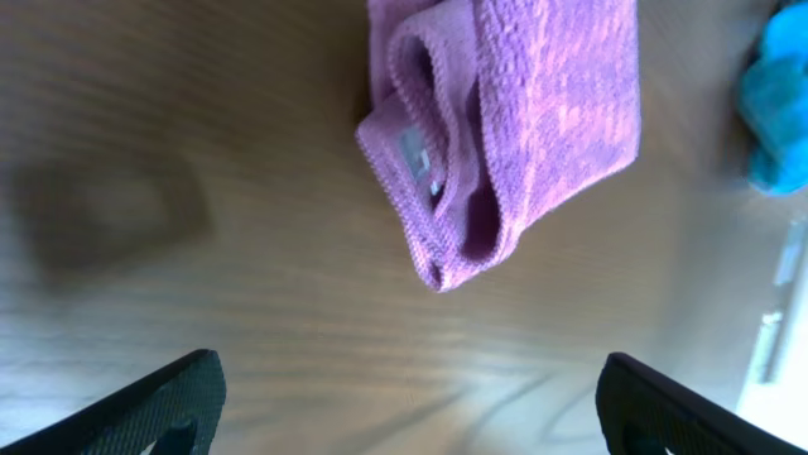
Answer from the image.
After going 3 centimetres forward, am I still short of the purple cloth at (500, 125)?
Yes
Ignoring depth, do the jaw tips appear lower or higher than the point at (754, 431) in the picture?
In the picture, the jaw tips appear higher than the point at (754, 431).
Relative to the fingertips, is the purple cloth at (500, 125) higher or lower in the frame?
The purple cloth at (500, 125) is higher in the frame.
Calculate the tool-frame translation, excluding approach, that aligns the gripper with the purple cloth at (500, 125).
Move 3.2 centimetres right and 4.2 centimetres up.
